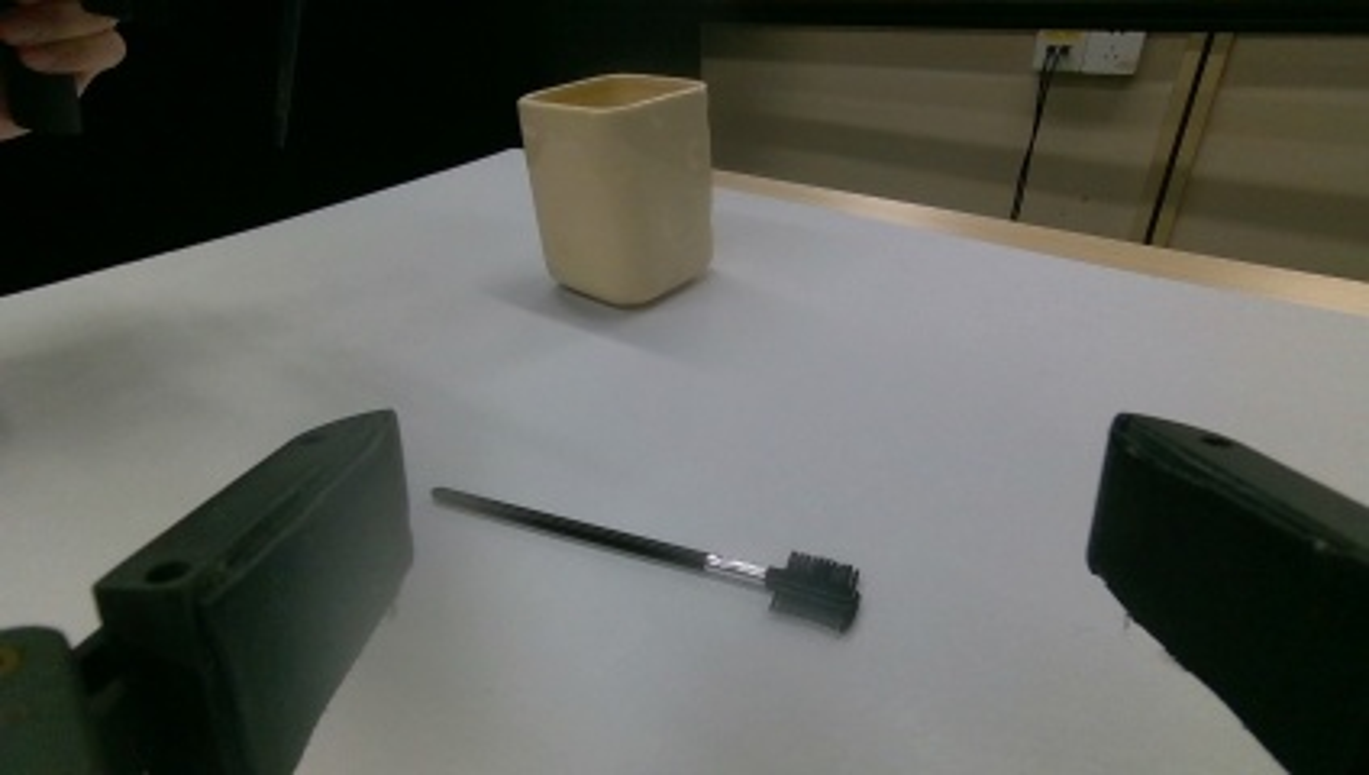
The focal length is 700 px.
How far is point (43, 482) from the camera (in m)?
0.295
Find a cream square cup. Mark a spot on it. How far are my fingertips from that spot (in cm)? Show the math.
Where the fingertips would meet: pixel (738, 440), depth ~ 11.2 cm
Cream square cup: pixel (615, 127), depth ~ 33.6 cm
Forward = object depth - fingertip depth = 33.6 - 11.2 = 22.4 cm
Right of the fingertips ~ -4.1 cm
Down from the fingertips ~ -13.4 cm
Distance = sqrt(forward**2 + right**2 + down**2) = sqrt(22.4**2 + (-4.1)**2 + (-13.4)**2) = 26.4 cm
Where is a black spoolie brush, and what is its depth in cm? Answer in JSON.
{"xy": [815, 582], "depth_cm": 21.8}
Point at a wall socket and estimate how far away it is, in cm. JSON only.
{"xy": [1105, 53], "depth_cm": 119.6}
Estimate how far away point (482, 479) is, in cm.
27.9
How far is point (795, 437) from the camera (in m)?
0.289
